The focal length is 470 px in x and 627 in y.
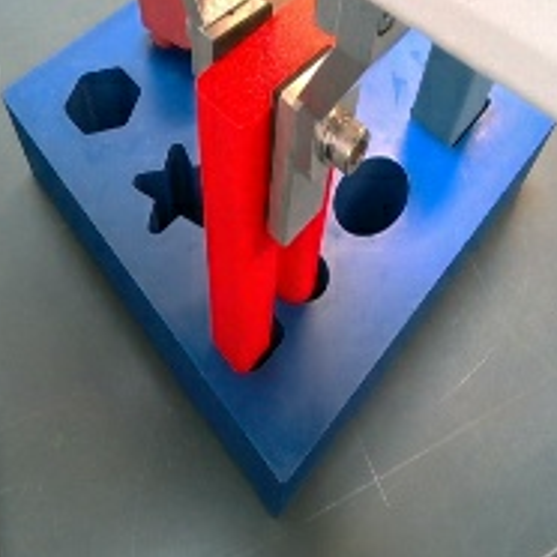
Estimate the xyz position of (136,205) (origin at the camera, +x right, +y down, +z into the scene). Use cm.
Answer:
(-7.1, -2.8, 22.9)

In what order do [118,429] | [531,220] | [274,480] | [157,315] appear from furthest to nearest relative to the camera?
[531,220]
[118,429]
[157,315]
[274,480]

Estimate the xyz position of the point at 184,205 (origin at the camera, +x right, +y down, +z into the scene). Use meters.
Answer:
(-0.055, -0.032, 0.270)

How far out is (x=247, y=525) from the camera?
21.9 cm

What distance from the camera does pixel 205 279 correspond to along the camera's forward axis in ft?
0.70

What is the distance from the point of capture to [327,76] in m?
0.11

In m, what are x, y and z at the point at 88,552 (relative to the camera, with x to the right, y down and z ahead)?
(-0.088, 0.095, 0.208)

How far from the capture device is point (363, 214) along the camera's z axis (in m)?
0.28

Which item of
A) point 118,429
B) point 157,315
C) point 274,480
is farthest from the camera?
point 118,429

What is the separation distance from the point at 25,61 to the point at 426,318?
0.32 m

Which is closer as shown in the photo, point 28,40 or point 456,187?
point 456,187

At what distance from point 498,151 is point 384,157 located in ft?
0.20

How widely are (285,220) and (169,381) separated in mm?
133

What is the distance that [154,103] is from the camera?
0.851 ft

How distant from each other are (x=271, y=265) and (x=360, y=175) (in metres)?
0.11

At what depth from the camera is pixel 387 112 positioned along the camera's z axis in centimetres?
26.8

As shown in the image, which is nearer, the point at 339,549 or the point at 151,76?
the point at 339,549

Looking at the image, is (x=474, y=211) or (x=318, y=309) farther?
(x=474, y=211)

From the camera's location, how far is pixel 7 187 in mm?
291

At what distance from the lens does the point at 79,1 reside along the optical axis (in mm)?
374

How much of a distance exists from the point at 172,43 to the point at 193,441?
0.576 feet

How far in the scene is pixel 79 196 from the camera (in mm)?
229

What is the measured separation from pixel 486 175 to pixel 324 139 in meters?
0.17
